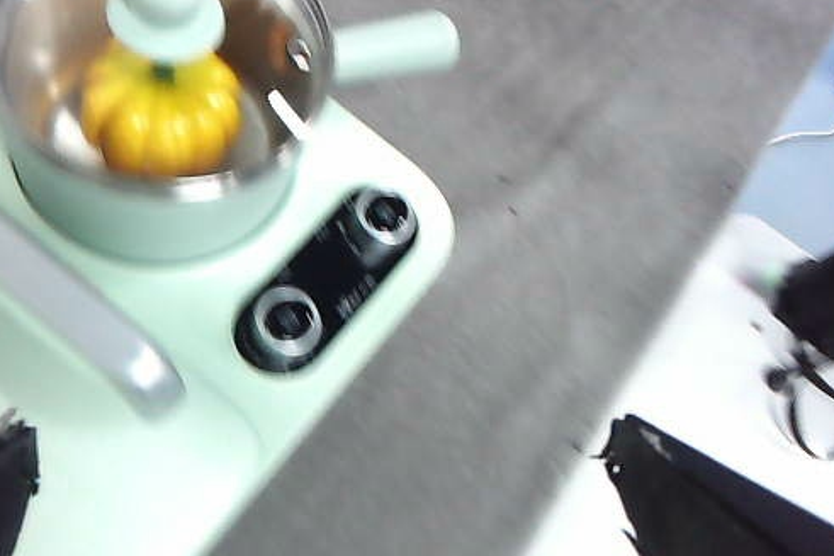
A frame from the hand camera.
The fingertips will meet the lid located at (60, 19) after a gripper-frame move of one hundred twenty-six millimetres to the left, forty-eight millimetres up and two hundred seventy-five millimetres forward.
